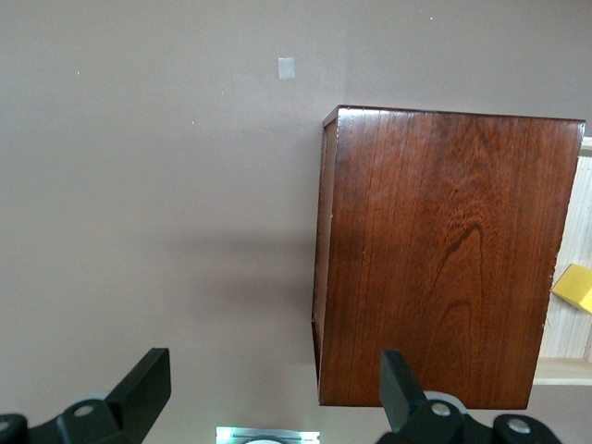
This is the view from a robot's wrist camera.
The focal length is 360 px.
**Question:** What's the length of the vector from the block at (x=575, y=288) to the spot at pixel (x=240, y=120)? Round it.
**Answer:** Estimated: 53 cm.

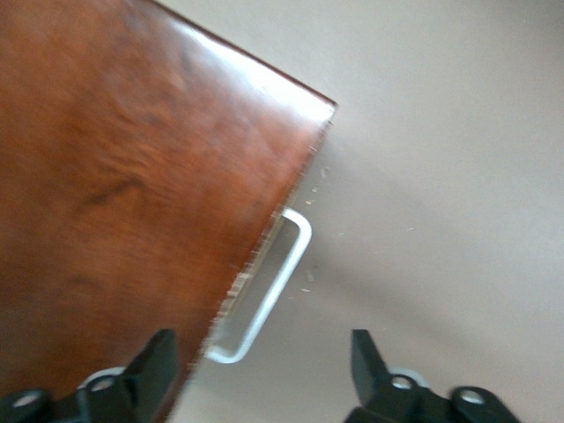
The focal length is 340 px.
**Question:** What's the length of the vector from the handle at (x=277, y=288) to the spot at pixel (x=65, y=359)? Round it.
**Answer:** Estimated: 26 cm.

